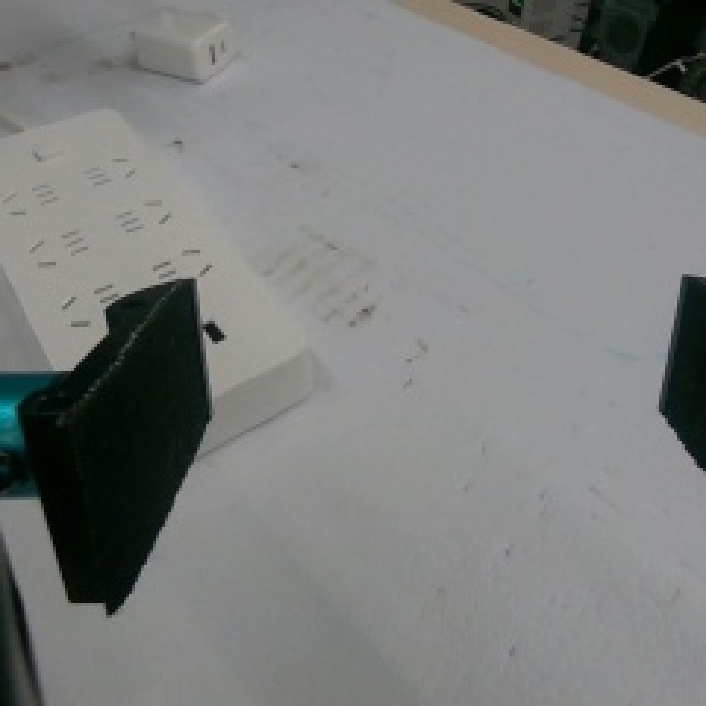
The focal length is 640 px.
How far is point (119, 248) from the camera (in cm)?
27.6
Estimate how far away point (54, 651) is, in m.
0.199
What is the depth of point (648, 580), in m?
0.217
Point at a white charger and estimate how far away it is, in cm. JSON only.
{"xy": [183, 42], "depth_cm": 41.1}
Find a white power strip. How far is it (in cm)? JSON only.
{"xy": [98, 225], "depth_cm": 28.6}
